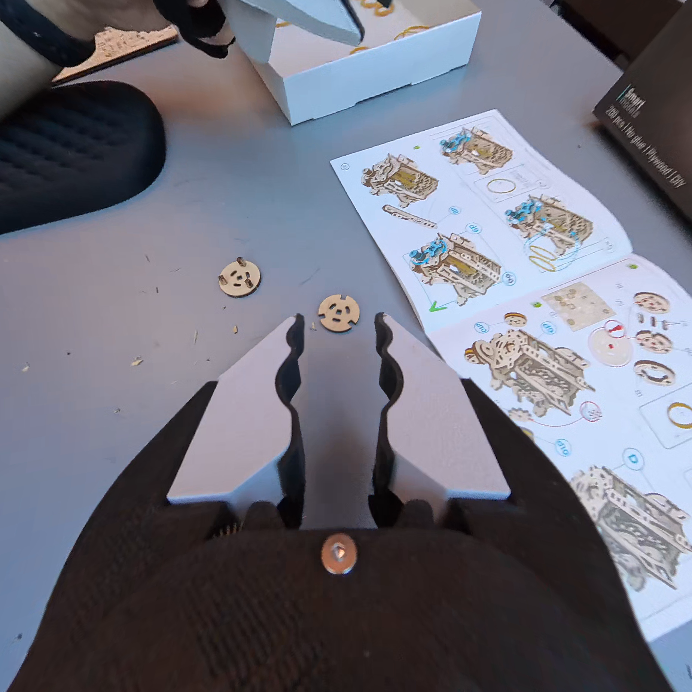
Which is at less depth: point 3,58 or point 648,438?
point 648,438
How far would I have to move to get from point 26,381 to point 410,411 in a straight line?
220 millimeters
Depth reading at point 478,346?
167 millimeters
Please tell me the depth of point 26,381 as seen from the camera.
172 millimeters
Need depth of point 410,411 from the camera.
83 millimeters
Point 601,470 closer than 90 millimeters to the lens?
no
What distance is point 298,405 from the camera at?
162 millimeters
